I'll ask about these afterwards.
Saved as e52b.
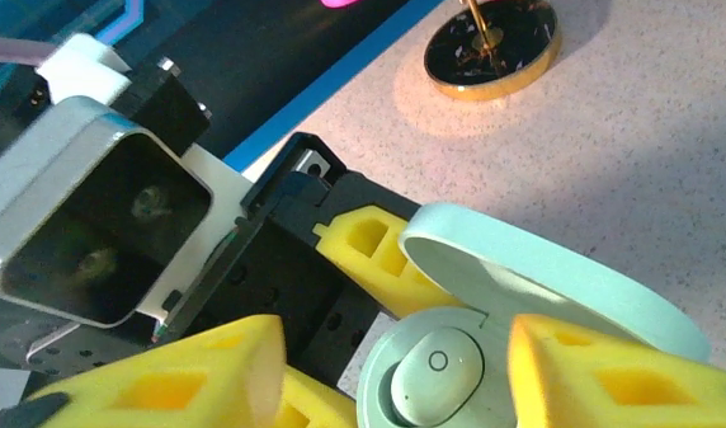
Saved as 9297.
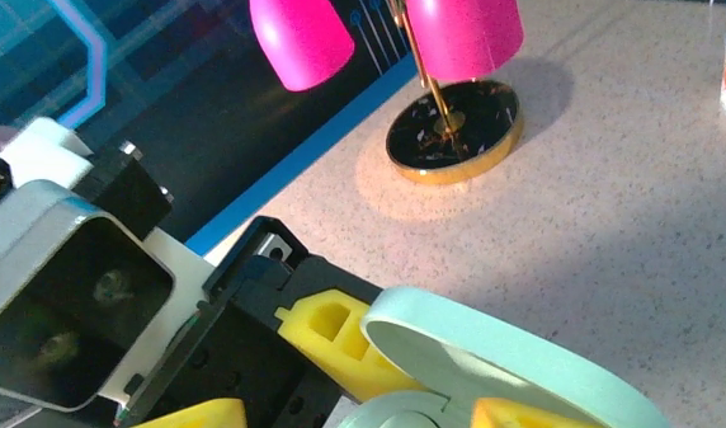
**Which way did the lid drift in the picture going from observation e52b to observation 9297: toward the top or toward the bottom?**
Toward the bottom

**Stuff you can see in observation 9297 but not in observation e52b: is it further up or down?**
Up

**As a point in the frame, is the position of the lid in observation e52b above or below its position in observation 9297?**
Above

